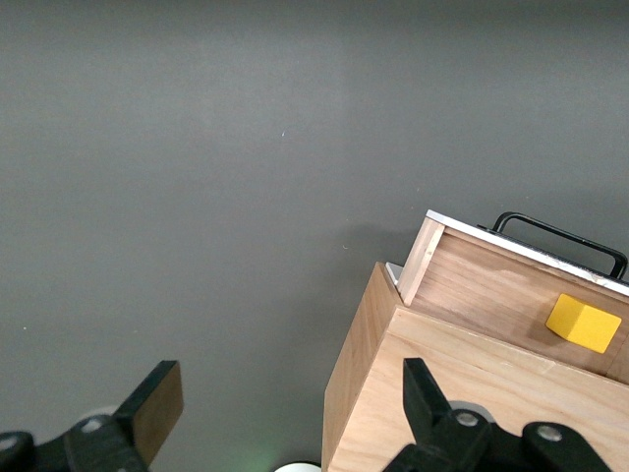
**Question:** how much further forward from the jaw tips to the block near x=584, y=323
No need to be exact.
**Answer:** 29 centimetres

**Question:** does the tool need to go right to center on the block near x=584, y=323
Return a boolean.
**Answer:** true

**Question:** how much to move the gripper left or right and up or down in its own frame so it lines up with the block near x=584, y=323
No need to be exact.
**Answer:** right 33 centimetres / down 6 centimetres

